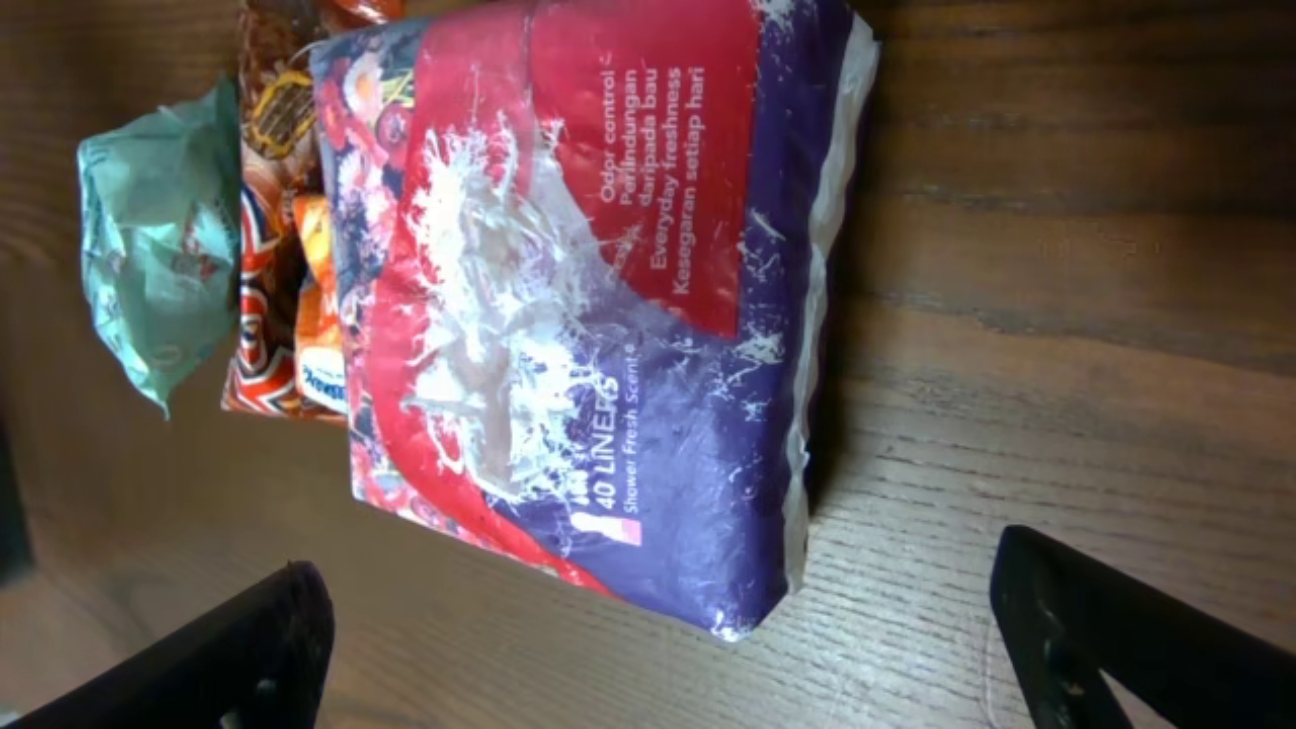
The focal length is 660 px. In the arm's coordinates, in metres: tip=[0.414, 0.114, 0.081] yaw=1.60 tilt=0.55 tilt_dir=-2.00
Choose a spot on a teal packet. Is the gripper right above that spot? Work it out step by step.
Teal packet: pixel (158, 165)
Where the gripper would land: (735, 509)
Gap right in the image ≈ -0.210 m
Gap up in the image ≈ 0.074 m
Image right, in the arm's axes = (cos(yaw), sin(yaw)) = (cos(1.60), sin(1.60)) = (-0.029, 1.000)
Image up, in the arm's axes = (-sin(yaw), cos(yaw)) = (-1.000, -0.029)
Move = gap right * image right + gap up * image up = -0.210 * (-0.029, 1.000) + 0.074 * (-1.000, -0.029) = (-0.068, -0.212) m
New position = tip + move = (0.414, 0.114) + (-0.068, -0.212) = (0.346, -0.098) m
Length of the move = sqrt((-0.068)^2 + (-0.212)^2) = 0.223 m
Lined up (within 0.02 m)? 0.223 >= 0.02, so no
